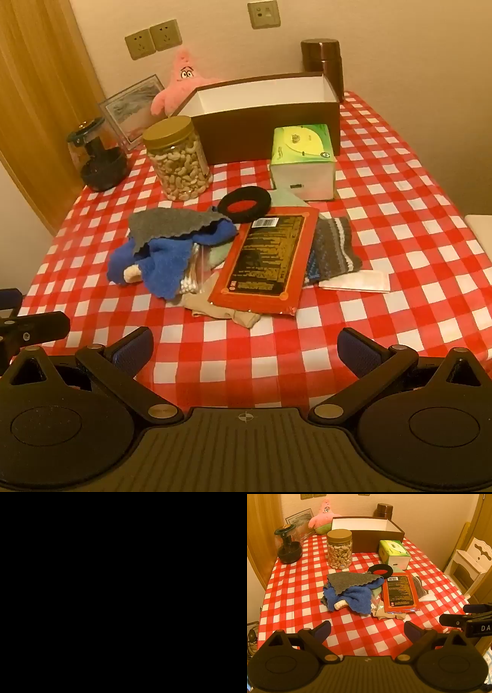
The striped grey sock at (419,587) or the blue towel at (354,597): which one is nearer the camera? The blue towel is closest.
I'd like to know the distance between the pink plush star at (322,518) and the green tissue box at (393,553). Estimated: 483 mm.
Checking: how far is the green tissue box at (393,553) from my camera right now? It's about 451 mm away.
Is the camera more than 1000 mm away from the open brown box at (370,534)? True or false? false
